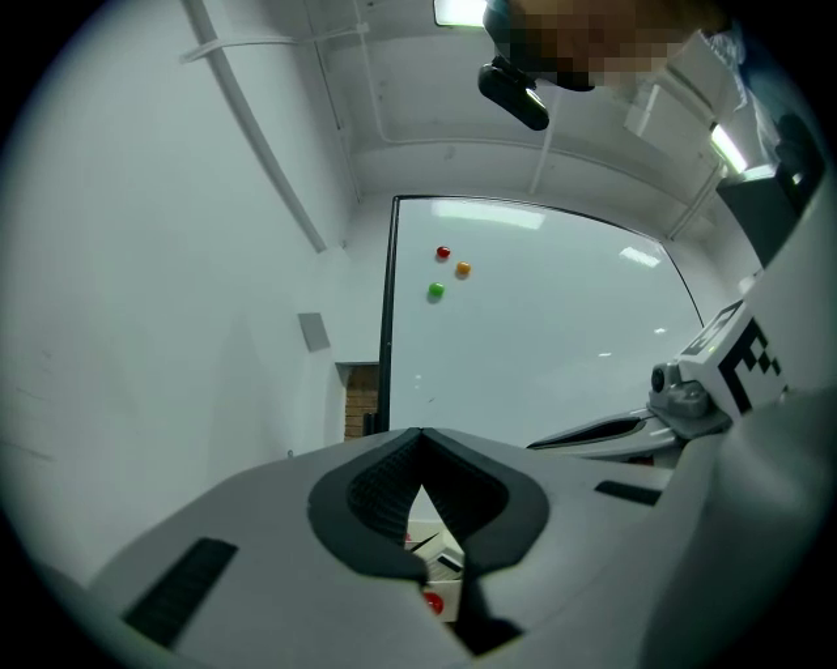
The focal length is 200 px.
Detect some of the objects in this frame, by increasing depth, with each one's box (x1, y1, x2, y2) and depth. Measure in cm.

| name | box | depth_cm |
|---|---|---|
| whiteboard | [381, 197, 702, 447] | 33.8 |
| ceiling light | [432, 200, 545, 230] | 45.7 |

